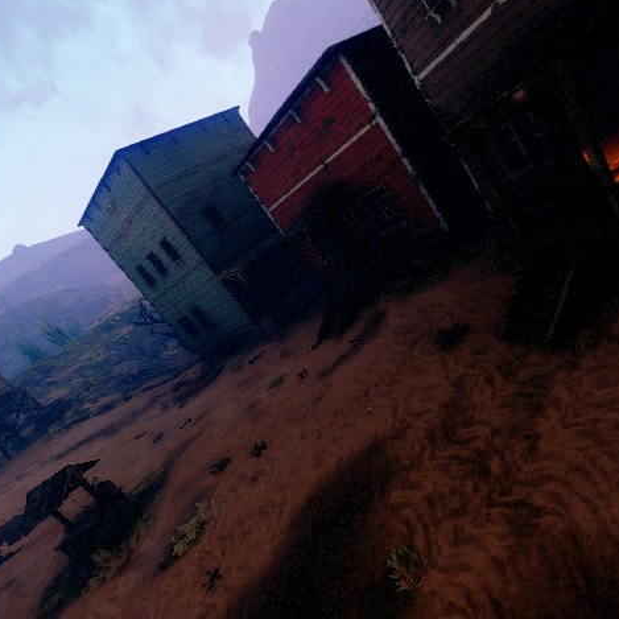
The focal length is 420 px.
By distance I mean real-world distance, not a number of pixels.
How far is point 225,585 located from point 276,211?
47.8 ft

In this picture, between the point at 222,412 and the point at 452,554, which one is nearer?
the point at 452,554

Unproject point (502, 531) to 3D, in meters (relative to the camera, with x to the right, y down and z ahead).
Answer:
(2.16, 2.47, 4.53)

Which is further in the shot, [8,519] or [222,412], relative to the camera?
[8,519]

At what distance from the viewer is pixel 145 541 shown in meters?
10.5

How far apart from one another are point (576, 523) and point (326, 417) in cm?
616

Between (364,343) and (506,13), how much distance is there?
8.17 metres

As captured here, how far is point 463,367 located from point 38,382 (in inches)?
1841

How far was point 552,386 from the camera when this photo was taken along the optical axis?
5.88 meters

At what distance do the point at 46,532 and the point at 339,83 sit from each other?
19286mm

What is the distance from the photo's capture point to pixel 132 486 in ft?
50.2

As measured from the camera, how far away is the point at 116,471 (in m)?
17.9

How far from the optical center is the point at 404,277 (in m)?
13.8

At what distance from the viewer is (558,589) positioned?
3.70 m

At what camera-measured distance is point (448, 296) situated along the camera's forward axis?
1051 cm

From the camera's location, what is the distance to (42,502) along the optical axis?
38.2ft

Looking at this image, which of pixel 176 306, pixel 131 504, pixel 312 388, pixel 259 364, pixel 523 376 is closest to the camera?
pixel 523 376

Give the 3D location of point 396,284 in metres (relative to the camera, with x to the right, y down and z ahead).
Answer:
(3.04, -0.88, 14.30)

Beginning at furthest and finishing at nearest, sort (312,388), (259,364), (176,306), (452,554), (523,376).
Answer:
(176,306) > (259,364) > (312,388) > (523,376) > (452,554)

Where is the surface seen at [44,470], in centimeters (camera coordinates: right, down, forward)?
(-1328, 812, 2249)

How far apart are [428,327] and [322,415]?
10.8ft

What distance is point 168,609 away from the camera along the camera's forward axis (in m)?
7.43

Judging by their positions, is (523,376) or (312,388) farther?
(312,388)
